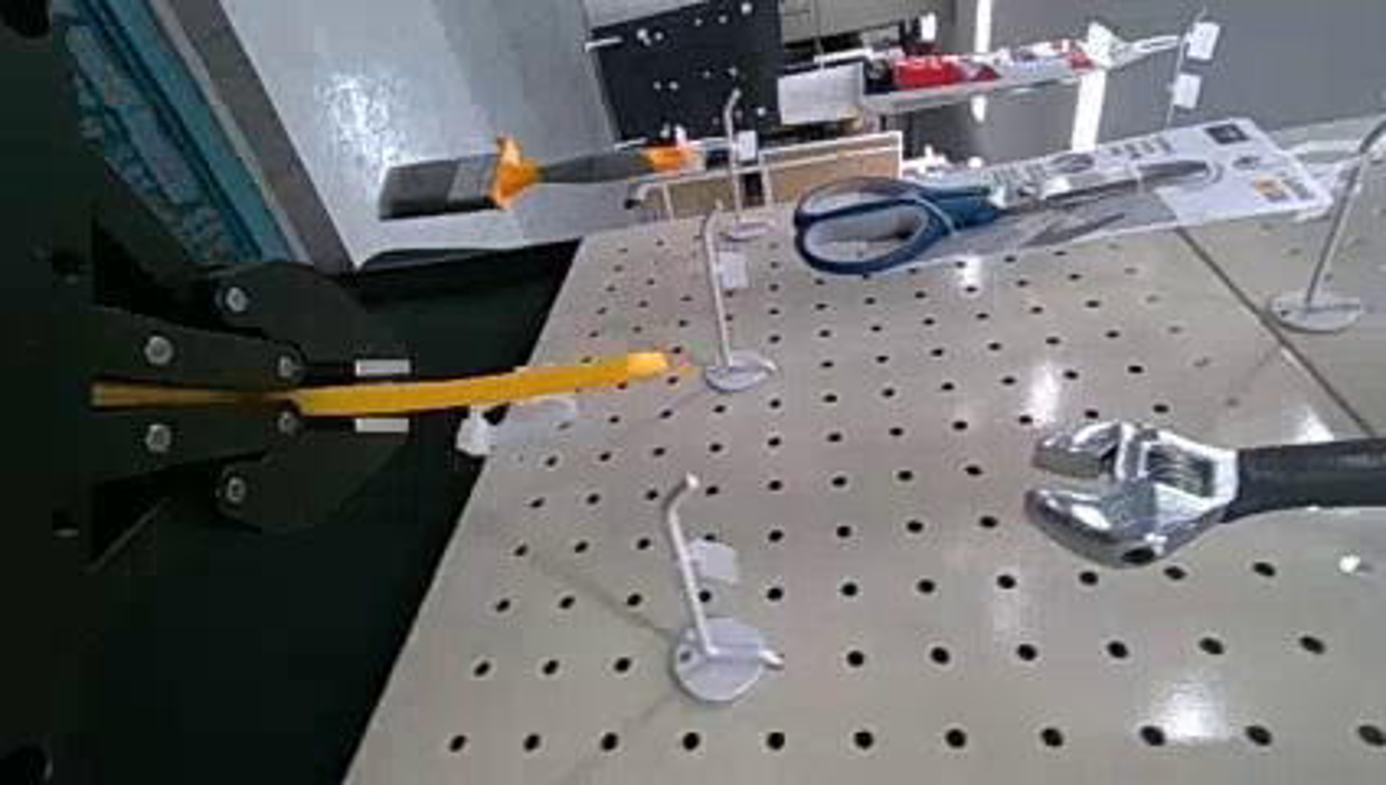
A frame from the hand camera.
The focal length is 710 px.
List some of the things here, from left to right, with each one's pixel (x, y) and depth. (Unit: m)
- white pegboard hook: [717, 659], 0.258 m
- white pegboard hook: [733, 371], 0.393 m
- blue-handled scissors: [831, 220], 0.319 m
- red packaged tool: [929, 70], 0.429 m
- adjustable wrench: [1165, 488], 0.174 m
- white pegboard hook: [1315, 309], 0.346 m

